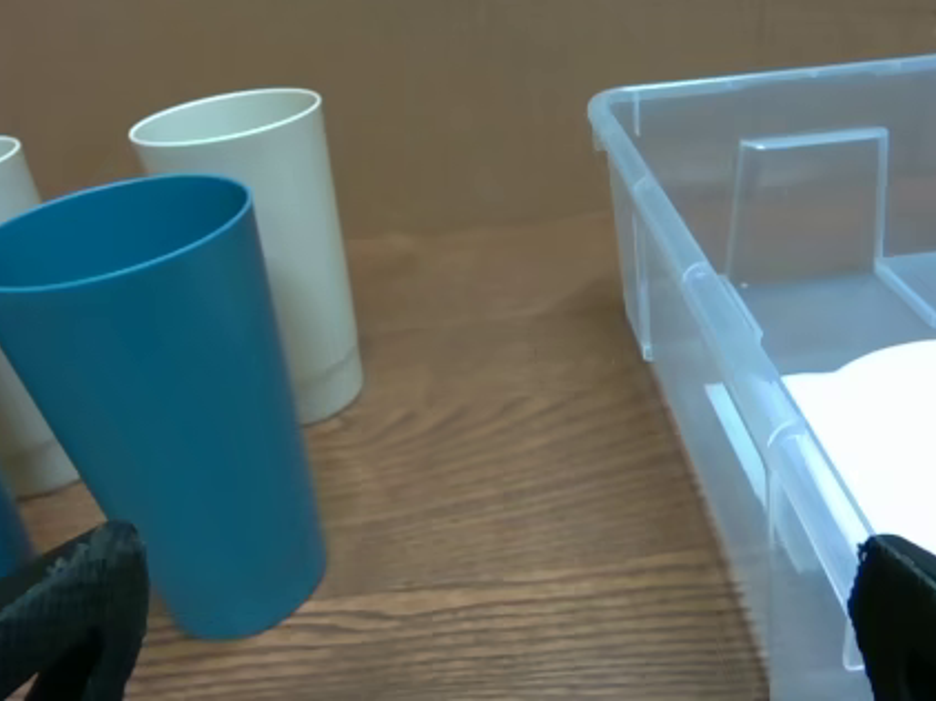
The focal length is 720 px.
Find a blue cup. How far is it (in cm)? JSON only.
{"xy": [112, 280], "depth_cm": 19.9}
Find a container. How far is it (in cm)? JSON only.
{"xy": [875, 205], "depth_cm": 45.4}
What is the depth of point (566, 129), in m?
0.586
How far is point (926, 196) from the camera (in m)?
0.455
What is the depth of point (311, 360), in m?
0.381
